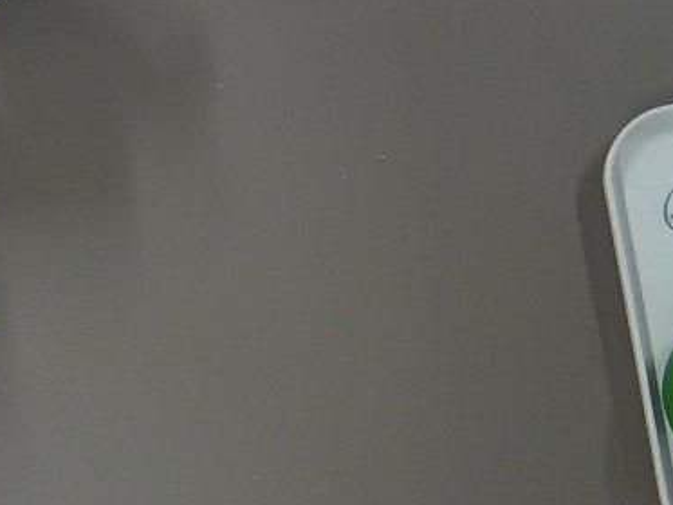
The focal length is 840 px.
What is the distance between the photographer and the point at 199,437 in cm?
41.7

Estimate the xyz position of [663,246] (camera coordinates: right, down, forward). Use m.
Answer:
(0.160, -0.003, 0.427)

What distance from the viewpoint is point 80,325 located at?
41.8 cm

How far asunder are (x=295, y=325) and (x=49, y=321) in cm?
12.5

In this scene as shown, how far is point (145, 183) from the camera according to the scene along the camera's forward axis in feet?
1.386

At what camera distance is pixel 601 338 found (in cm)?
42.5

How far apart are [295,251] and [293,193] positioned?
0.029 meters

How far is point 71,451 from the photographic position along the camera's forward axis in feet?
1.359

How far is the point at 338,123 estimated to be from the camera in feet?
1.400

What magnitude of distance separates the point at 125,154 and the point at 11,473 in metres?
0.173

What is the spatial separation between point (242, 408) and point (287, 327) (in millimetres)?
47

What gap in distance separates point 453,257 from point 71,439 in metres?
0.214

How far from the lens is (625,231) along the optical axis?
1.383ft

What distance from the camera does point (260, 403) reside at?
1.373 feet

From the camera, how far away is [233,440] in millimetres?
417

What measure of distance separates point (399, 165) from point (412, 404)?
0.394 feet

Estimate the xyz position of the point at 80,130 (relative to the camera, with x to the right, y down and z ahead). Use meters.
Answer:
(-0.131, -0.062, 0.423)

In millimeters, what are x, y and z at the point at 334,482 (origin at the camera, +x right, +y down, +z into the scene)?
(-1, 115, 418)
